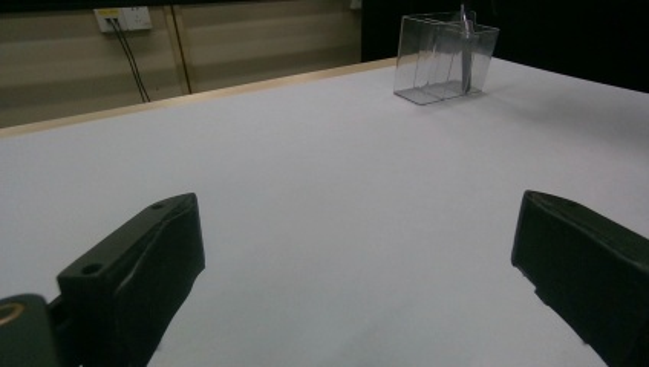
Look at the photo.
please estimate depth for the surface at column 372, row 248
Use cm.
It's 22.8 cm away.
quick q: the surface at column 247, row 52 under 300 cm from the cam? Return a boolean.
true
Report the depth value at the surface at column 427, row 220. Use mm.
Looks like 253 mm.
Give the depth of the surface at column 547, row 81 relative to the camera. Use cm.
It's roughly 52.4 cm from the lens.
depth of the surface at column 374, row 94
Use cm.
Roughly 46.4 cm from the viewpoint.
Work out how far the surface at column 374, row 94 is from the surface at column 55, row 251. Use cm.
The distance is about 38.8 cm.
